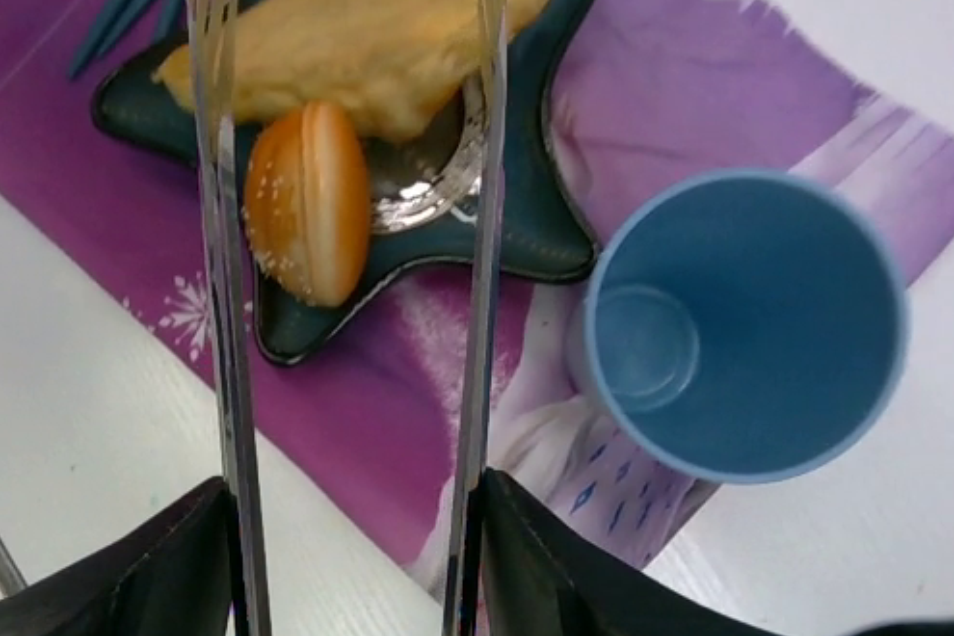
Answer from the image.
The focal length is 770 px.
Operator: The dark blue star-shaped plate at pixel column 546, row 239 stays where it is. Does the blue cup at pixel column 746, row 328 need to be moved left or right to reach it?
Robot: Left
Operator: Image-space vertical direction needed to move the long golden bread at pixel column 363, row 37 onto the blue cup at pixel column 746, row 328: up or down?
Robot: Down
Operator: Which side of the long golden bread at pixel column 363, row 37 is the blue cup at pixel column 746, row 328 on in the image, left or right?
Robot: Right
Operator: In the photo, is the small round seeded bun at pixel column 309, row 201 right or left of the blue cup at pixel column 746, row 328?
Robot: Left
